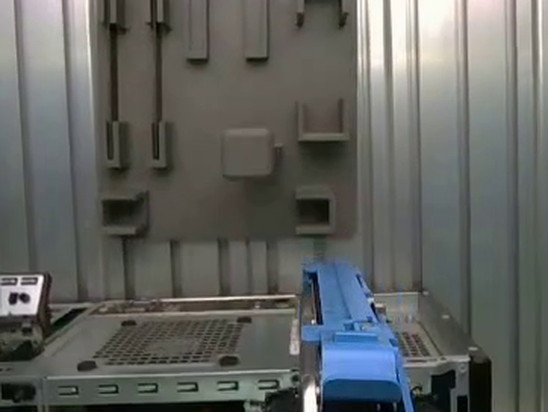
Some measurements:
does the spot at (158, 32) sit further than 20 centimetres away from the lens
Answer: yes
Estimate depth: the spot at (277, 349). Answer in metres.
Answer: 0.360 metres
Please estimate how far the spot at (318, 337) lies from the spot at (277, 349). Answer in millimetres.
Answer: 205 millimetres
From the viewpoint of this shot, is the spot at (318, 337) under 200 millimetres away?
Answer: yes
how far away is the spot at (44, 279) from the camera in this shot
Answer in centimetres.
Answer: 38.1 centimetres
